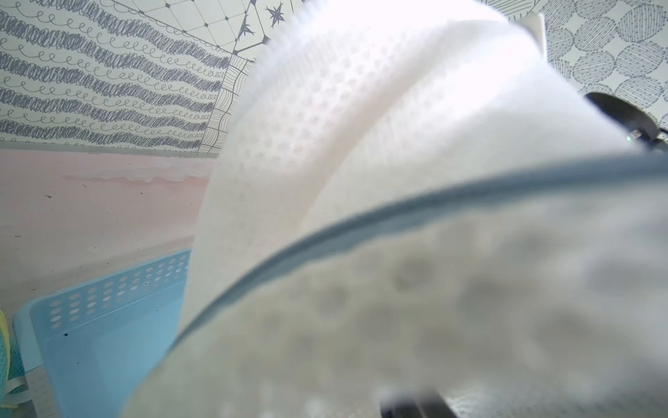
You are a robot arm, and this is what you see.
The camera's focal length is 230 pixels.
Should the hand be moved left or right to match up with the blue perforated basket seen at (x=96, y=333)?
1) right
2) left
2)
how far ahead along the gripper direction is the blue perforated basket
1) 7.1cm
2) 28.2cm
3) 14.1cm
3)
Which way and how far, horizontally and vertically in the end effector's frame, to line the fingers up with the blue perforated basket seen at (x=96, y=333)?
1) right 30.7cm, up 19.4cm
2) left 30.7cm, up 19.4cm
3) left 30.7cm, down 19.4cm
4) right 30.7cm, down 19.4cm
3)
